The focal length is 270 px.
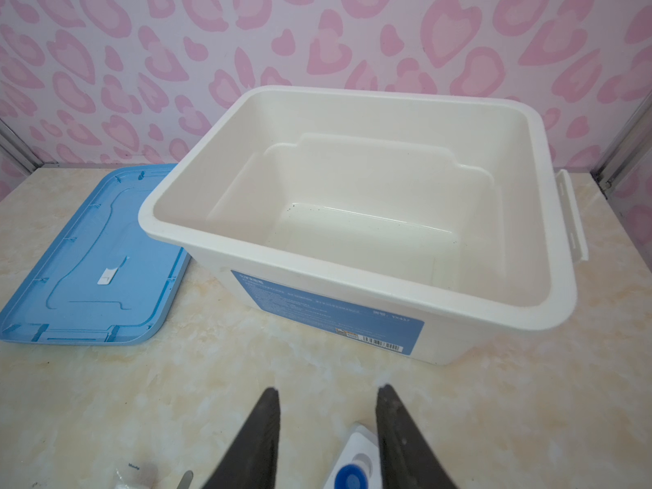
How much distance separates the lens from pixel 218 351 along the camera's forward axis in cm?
33.6

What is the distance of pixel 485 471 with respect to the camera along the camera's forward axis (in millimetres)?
249

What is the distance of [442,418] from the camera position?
10.84 inches

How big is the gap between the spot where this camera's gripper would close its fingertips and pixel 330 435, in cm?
22.4

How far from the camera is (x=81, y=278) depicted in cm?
41.5

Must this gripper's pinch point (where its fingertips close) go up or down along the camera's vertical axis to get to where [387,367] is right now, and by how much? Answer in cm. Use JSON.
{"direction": "down", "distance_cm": 7.8}

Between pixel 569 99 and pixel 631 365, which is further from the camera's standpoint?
pixel 569 99

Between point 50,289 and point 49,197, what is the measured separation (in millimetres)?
257

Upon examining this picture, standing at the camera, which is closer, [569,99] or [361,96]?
[361,96]

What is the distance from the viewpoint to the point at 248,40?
41.0 centimetres

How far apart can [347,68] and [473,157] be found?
0.23m

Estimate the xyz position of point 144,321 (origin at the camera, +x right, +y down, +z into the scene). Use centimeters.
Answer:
(-24.2, 9.6, 36.4)

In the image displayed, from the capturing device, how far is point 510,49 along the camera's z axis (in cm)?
36.9

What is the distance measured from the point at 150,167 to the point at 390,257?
50.1 centimetres

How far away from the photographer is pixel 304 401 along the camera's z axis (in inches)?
11.66

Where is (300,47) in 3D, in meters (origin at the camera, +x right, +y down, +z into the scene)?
(-0.038, -0.274, 0.406)

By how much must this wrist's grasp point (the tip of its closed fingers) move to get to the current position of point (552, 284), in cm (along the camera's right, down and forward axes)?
(13.4, -2.9, 6.6)

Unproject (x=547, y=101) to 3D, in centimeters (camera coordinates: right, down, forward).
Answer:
(32.9, -19.9, 40.8)

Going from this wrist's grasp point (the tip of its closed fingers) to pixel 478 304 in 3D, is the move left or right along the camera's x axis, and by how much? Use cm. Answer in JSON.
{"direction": "right", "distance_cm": 8.9}

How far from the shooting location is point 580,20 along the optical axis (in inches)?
13.32

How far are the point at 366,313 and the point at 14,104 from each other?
807 mm

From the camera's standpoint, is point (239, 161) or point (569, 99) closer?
point (239, 161)

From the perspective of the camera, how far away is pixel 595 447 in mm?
252

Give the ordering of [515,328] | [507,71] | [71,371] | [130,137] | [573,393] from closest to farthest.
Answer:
[515,328] → [573,393] → [71,371] → [507,71] → [130,137]

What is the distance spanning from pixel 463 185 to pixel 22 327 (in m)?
0.62

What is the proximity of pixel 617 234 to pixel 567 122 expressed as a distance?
0.569 ft

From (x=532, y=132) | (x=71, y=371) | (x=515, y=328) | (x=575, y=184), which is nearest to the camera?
(x=515, y=328)
